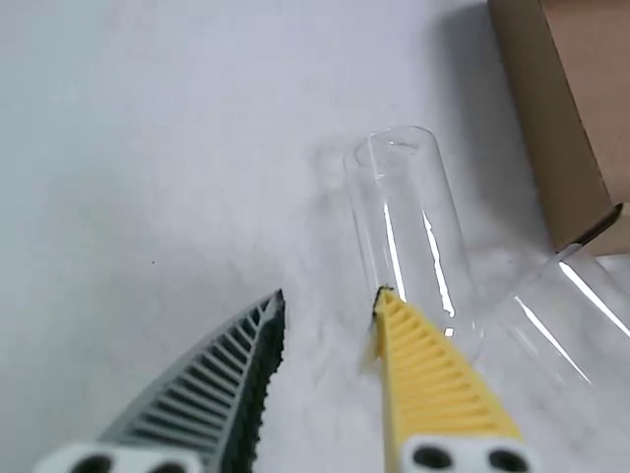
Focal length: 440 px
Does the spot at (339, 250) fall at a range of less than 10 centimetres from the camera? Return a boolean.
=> false
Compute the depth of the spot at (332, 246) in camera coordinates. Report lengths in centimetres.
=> Roughly 20.6 centimetres.
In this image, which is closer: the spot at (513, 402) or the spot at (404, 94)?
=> the spot at (513, 402)
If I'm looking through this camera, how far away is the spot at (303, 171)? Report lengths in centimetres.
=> Roughly 22.3 centimetres.
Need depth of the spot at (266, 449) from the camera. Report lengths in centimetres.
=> About 17.7 centimetres.
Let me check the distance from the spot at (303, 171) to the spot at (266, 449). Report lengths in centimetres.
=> Looks like 12.7 centimetres.
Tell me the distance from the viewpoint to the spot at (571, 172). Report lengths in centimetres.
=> I'd say 17.0 centimetres.
